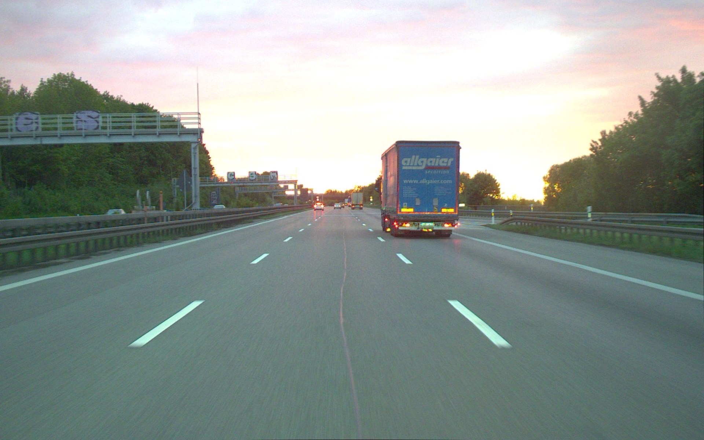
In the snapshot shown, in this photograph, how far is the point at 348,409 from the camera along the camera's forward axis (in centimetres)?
919

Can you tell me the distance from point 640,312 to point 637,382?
683 centimetres

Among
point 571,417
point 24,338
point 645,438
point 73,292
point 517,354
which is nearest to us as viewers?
point 645,438

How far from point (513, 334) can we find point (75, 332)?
5.06m

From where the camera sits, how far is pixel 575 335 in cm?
1427

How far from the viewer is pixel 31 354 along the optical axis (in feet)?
40.9

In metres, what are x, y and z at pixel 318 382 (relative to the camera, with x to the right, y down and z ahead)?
(-0.27, 1.42, 10.77)

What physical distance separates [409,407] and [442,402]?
15.6 inches

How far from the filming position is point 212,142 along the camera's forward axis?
3029 inches

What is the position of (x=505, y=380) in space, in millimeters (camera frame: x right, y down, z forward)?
(1351, 1417, 10861)

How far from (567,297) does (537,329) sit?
5202 millimetres

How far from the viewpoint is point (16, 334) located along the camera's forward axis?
1441 centimetres

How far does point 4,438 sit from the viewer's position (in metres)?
8.10

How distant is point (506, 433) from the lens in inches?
324

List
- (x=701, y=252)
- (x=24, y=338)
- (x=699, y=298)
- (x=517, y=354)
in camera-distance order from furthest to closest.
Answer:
(x=701, y=252)
(x=699, y=298)
(x=24, y=338)
(x=517, y=354)

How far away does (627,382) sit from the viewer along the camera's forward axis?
35.0ft

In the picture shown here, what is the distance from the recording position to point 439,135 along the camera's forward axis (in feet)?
166

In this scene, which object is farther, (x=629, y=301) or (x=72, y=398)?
(x=629, y=301)

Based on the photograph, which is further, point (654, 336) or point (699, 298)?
point (699, 298)

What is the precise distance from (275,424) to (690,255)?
26015 millimetres

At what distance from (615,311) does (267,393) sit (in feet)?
28.2

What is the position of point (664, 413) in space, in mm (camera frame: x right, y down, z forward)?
(2282, 1426, 9102)

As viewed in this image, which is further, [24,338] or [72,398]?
[24,338]
